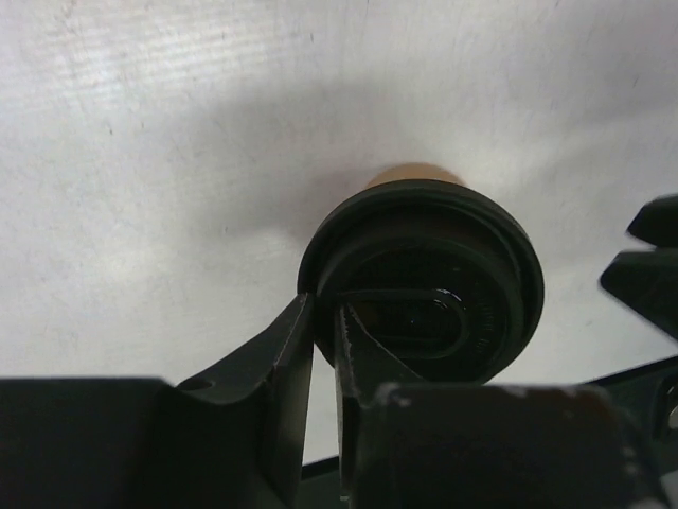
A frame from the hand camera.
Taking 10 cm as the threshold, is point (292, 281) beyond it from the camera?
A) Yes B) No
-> A)
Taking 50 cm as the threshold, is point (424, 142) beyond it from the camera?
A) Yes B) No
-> B)
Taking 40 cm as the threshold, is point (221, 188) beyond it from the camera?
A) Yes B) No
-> B)
